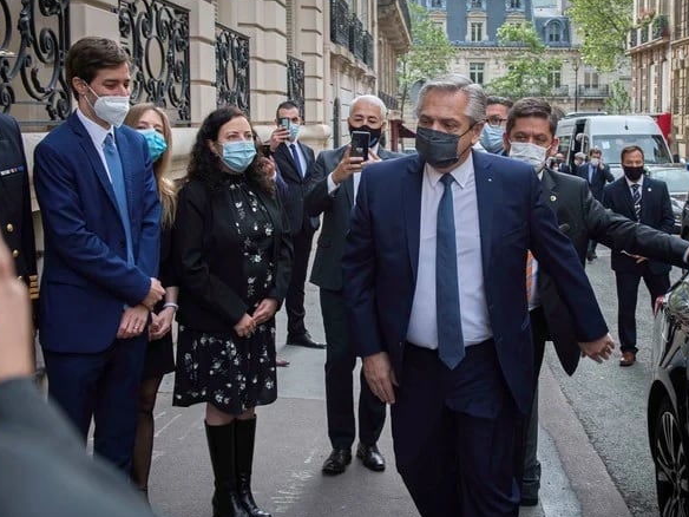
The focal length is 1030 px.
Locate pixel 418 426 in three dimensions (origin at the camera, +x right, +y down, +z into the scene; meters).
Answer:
(0.29, 0.66, 4.05)

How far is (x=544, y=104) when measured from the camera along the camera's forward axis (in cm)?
521

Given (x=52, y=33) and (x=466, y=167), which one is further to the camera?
(x=52, y=33)

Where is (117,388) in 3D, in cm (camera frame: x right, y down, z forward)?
(-94, 54, 427)

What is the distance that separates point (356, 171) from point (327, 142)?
15761 millimetres

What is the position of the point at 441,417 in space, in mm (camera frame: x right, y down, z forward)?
(381, 622, 4044)

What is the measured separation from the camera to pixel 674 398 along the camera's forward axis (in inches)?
171

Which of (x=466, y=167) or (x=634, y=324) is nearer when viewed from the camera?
(x=466, y=167)

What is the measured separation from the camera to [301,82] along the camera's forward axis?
19124 mm

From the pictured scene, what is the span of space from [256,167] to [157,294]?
100cm

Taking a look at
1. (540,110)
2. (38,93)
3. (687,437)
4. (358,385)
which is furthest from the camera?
(358,385)

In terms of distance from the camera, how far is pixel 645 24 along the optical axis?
55423 millimetres

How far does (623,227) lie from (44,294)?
2.65 metres

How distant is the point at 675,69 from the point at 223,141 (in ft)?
164

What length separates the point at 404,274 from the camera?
397 centimetres

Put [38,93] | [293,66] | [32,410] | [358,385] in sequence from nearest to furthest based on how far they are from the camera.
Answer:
[32,410] < [38,93] < [358,385] < [293,66]

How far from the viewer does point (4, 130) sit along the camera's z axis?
395 centimetres

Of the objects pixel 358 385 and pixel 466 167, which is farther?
pixel 358 385

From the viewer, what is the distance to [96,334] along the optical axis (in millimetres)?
4095

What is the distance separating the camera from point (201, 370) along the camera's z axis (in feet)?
15.6

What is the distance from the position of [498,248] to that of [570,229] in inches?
46.5

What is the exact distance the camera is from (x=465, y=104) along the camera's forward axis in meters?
4.10

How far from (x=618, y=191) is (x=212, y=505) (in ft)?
21.6
